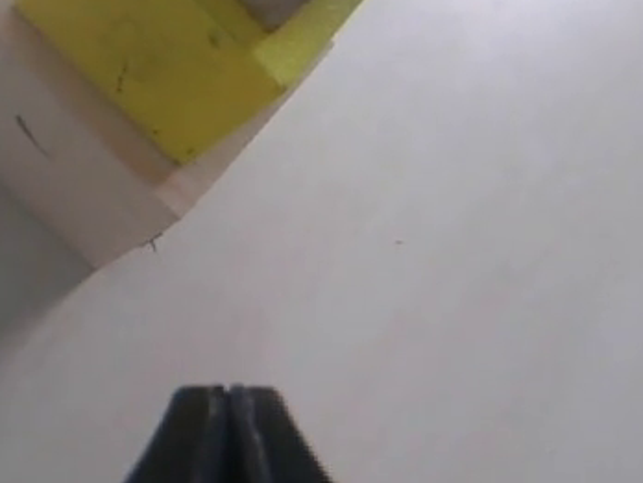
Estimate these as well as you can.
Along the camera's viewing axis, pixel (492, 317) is 15.1 in out.
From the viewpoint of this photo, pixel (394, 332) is 14.1 in away.
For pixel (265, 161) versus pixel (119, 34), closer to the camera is pixel (119, 34).
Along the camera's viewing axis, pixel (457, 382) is 14.5 in out.
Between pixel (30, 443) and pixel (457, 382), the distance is 6.6 in.
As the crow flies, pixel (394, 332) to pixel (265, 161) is 3.3 in.
